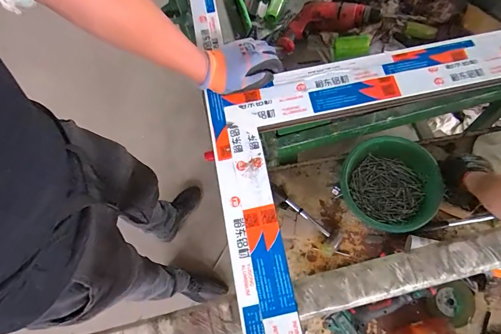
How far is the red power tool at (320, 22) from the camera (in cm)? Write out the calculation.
Opposite edges: (275, 45), (378, 9)
True span parallel to the image plane ≈ 29.3 cm
Apparent span = √((378 − 275)² + (45 − 9)²) = 109 px
Focal length ≈ 320 px
Distance from the camera = focal length × true span ÷ apparent span = 320 × 29.3 ÷ 109 = 86.0 cm
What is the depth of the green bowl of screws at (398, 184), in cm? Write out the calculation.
Opposite edges: (339, 184), (444, 184)
True span parallel to the image plane ≈ 25.1 cm
Apparent span = 444 − 339 = 105 px
Distance from the camera = focal length × true span ÷ apparent span = 320 × 25.1 ÷ 105 = 76.5 cm
